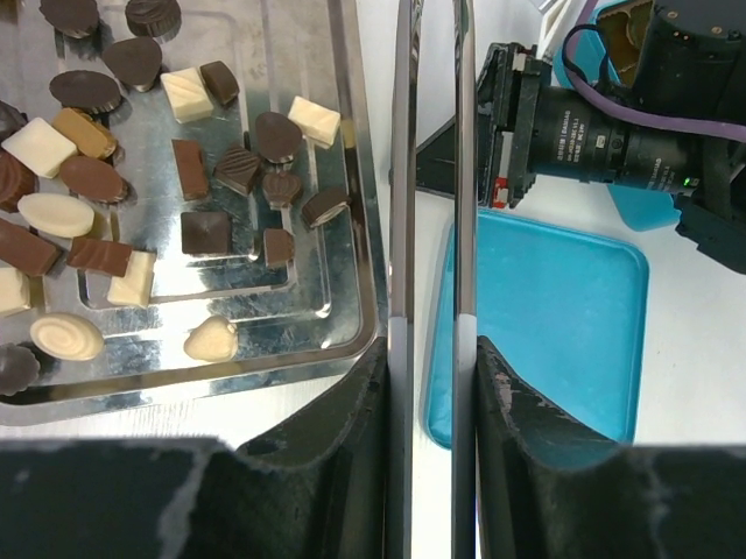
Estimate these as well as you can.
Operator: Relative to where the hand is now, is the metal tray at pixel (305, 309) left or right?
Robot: left
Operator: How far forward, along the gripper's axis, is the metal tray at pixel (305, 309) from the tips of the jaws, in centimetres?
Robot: 13.2 cm
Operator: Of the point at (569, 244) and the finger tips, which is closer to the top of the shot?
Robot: the point at (569, 244)
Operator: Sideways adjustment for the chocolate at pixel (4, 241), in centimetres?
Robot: 25.0 cm left
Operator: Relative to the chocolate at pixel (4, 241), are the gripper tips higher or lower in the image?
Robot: lower
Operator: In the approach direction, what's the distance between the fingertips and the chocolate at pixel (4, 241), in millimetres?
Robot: 123 mm
